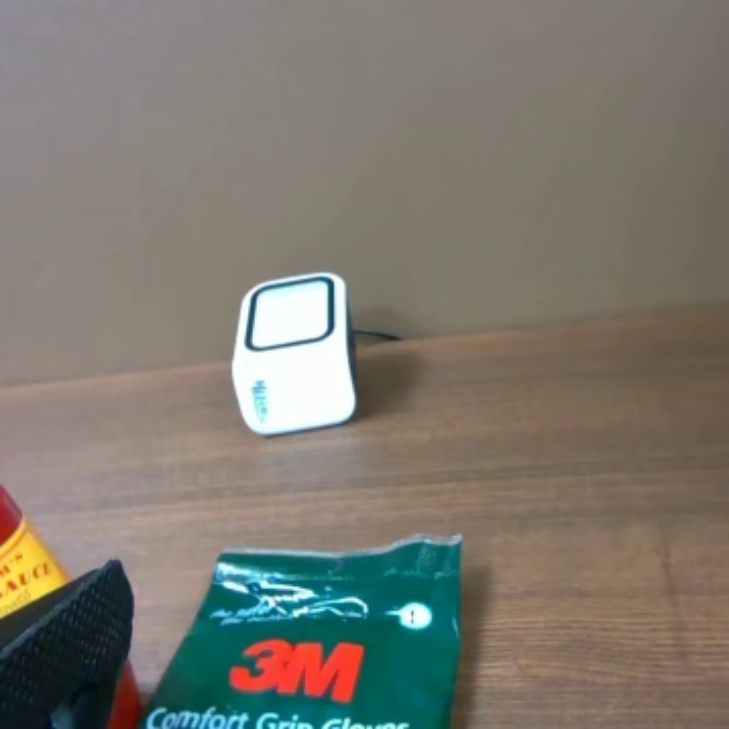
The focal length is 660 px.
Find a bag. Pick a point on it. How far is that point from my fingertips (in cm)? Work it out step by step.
Where the fingertips would meet: pixel (448, 603), depth ≈ 9.5 cm
Bag: pixel (322, 640), depth ≈ 30.7 cm
Ahead = object depth - fingertip depth = 30.7 - 9.5 = 21.2 cm
Right of the fingertips ≈ -5.9 cm
Down from the fingertips ≈ 9.6 cm
Distance = √(ahead² + right² + down²) = √(21.2² + (-5.9)² + 9.6²) = 24.0 cm
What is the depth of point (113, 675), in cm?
9.1
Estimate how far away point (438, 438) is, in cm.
47.2
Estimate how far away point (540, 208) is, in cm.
57.1
